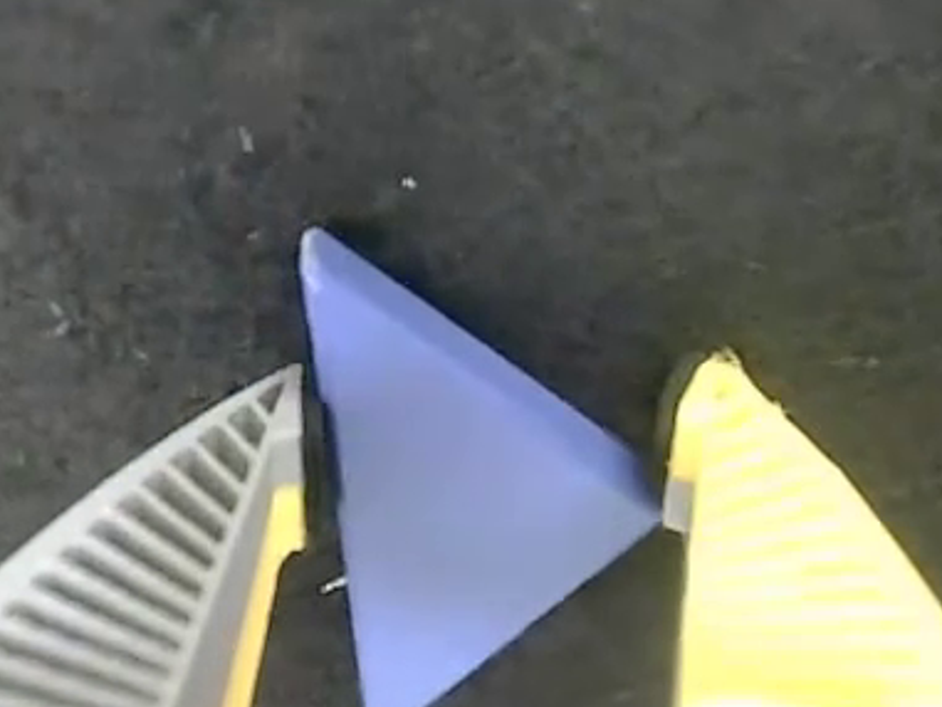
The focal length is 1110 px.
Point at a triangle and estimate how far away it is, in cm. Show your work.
Position in the image: (485, 498)
Opposite edges: (338, 486), (622, 445)
Apparent span = √((622 − 338)² + (486 − 445)²) = 287 px
True span ≈ 3.2 cm
Distance from the camera = focal length × true span ÷ apparent span = 1110 × 3.2 ÷ 287 = 12.4 cm
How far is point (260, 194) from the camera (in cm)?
11.7
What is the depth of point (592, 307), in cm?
12.1
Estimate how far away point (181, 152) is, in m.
0.115
